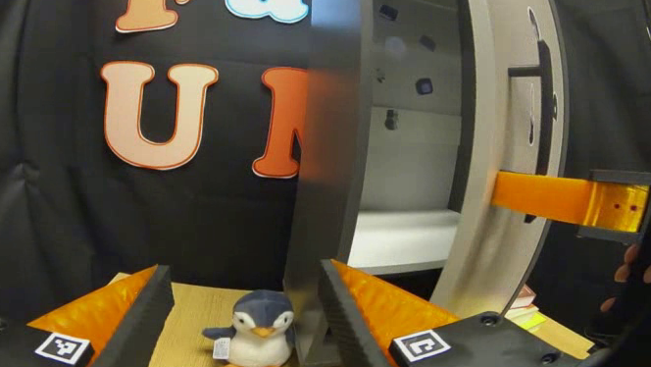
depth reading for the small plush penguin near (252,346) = 0.490 m.
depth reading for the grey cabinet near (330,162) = 0.450 m.
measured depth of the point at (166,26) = 0.671 m.
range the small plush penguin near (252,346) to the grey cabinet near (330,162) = 0.395 m.
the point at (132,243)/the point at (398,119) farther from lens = The point at (132,243).
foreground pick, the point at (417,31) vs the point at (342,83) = The point at (342,83).
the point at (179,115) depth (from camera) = 0.726 m.
